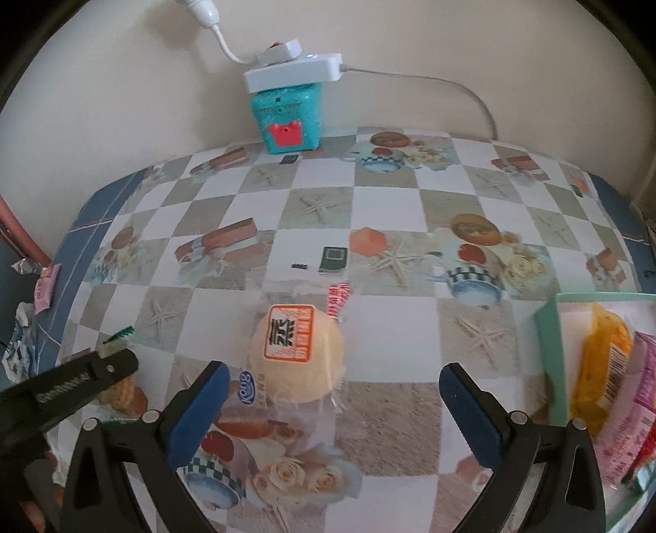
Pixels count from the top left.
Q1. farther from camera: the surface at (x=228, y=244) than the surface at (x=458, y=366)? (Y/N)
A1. Y

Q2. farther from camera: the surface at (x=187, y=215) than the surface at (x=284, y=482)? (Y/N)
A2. Y

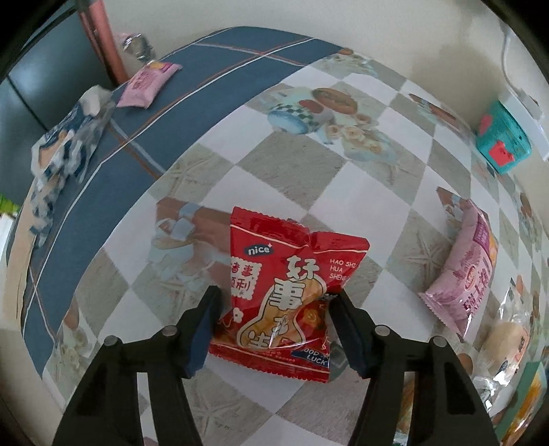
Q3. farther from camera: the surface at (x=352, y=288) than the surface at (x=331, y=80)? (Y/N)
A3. N

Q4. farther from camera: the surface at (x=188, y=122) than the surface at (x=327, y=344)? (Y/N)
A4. Y

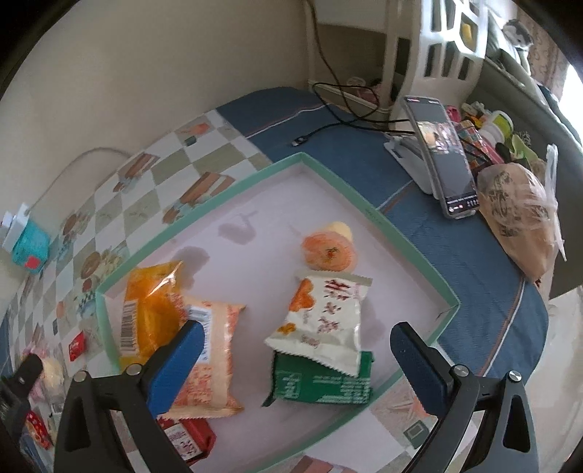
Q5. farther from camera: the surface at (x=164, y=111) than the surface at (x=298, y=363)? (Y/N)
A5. Y

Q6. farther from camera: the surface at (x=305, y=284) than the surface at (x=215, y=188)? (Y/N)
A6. N

